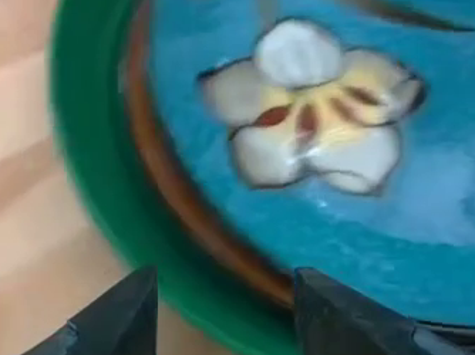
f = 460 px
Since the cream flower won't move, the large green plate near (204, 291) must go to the right in the image to meet it.
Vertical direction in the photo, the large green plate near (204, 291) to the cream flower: up.
